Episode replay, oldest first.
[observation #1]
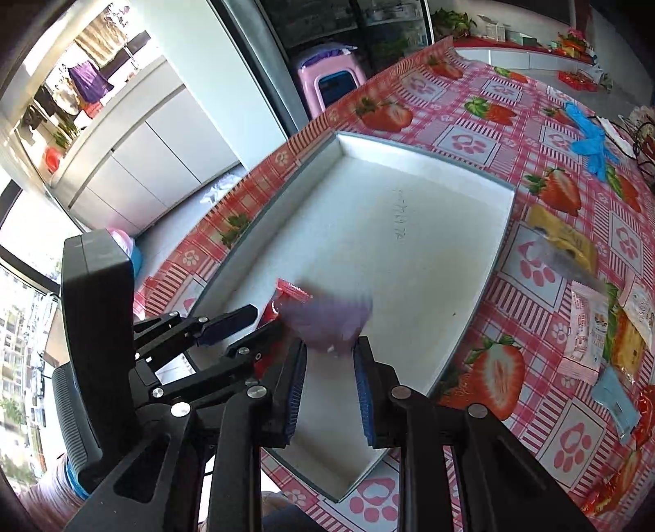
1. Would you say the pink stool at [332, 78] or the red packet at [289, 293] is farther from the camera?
the pink stool
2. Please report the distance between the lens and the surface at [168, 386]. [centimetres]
10.9 cm
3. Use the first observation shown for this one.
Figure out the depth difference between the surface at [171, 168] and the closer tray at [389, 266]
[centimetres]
88.5 cm
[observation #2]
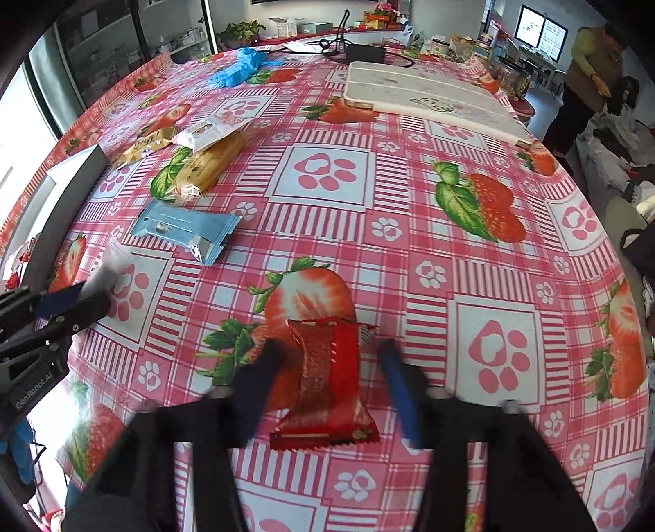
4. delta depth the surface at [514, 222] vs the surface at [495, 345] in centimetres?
3.9 cm
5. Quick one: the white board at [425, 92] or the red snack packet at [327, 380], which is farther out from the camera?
the white board
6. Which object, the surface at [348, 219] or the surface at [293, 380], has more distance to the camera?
the surface at [348, 219]
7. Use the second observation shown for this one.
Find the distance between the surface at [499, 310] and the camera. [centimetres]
13.2 cm
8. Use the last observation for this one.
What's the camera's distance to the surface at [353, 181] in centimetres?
17.5 cm
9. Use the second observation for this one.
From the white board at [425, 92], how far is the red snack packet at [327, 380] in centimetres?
34.5 cm
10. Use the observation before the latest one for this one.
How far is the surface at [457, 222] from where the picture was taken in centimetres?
20.7 cm
